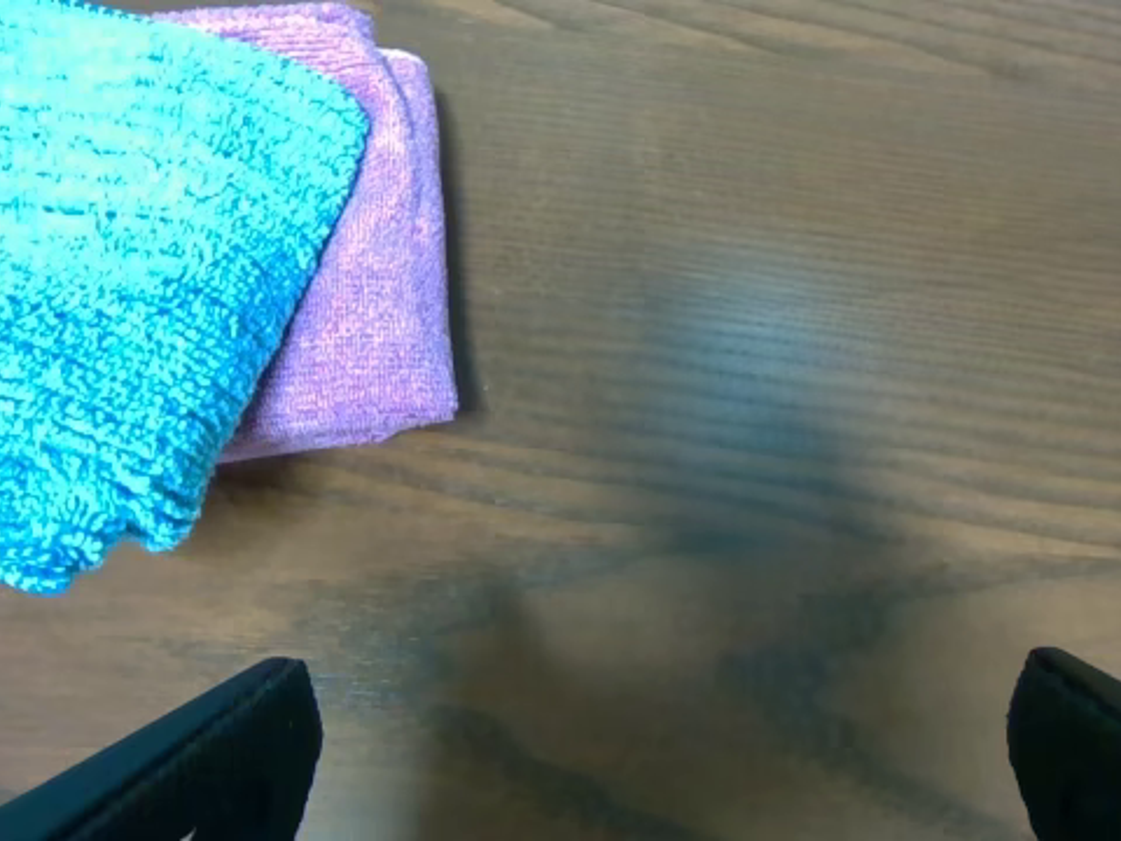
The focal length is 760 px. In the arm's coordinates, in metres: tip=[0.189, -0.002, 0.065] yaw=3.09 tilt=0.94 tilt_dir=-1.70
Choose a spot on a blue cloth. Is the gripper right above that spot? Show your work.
Blue cloth: pixel (127, 153)
Spot straight below the gripper: (608, 743)
Offset right in the image ≈ -0.106 m
Offset up in the image ≈ 0.107 m
Image right, in the arm's axes = (cos(yaw), sin(yaw)) = (cos(3.09), sin(3.09)) = (-0.999, 0.052)
Image up, in the arm's axes = (-sin(yaw), cos(yaw)) = (-0.052, -0.999)
Move = offset right × image right + offset up × image up = -0.106 × (-0.999, 0.052) + 0.107 × (-0.052, -0.999) = (0.100, -0.112) m
New position = tip + move = (0.189, -0.002) + (0.100, -0.112) = (0.289, -0.114) m
Distance to move = √(0.100² + (-0.112)²) = 0.150 m
Lined up (within 0.02 m)? 0.150 ≥ 0.02, so no
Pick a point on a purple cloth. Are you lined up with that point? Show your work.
Purple cloth: pixel (356, 384)
Spot straight below the gripper: (608, 743)
Offset right in the image ≈ -0.059 m
Offset up in the image ≈ 0.070 m
Image right, in the arm's axes = (cos(yaw), sin(yaw)) = (cos(3.09), sin(3.09)) = (-0.999, 0.052)
Image up, in the arm's axes = (-sin(yaw), cos(yaw)) = (-0.052, -0.999)
Move = offset right × image right + offset up × image up = -0.059 × (-0.999, 0.052) + 0.070 × (-0.052, -0.999) = (0.055, -0.073) m
New position = tip + move = (0.189, -0.002) + (0.055, -0.073) = (0.244, -0.075) m
Distance to move = √(0.055² + (-0.073)²) = 0.091 m
Lined up (within 0.02 m)? 0.091 ≥ 0.02, so no
